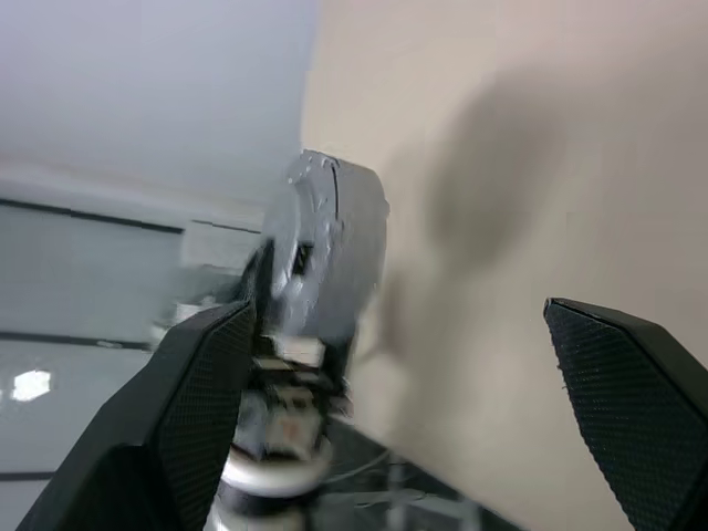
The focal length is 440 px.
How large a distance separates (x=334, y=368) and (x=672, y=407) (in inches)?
5.78

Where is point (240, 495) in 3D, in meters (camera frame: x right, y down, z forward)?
(-0.045, 0.097, 0.183)

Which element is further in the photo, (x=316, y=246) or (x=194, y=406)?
(x=316, y=246)

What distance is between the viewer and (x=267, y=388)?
177mm

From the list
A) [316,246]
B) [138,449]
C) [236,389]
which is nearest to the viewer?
[138,449]

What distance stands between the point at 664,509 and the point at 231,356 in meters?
0.073

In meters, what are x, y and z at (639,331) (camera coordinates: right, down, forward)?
(0.050, 0.011, 0.074)

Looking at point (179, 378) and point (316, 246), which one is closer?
point (179, 378)

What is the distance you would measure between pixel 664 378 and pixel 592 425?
22 mm

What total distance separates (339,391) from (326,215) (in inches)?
3.54

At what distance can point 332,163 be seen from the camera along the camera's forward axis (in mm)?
163

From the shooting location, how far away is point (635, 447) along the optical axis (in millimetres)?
69

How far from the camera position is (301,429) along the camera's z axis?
0.186m

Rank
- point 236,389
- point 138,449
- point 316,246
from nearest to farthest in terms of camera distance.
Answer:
point 138,449
point 236,389
point 316,246

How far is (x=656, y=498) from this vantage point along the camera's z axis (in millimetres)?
64

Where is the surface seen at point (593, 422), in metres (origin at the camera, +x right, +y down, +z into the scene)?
(0.046, 0.030, 0.081)

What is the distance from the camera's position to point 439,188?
28.3 cm

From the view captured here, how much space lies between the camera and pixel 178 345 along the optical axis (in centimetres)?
7.2

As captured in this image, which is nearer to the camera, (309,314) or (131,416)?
(131,416)

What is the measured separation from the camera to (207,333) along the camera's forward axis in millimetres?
74

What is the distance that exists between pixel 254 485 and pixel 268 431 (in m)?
0.024

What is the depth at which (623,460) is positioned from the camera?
7.2cm
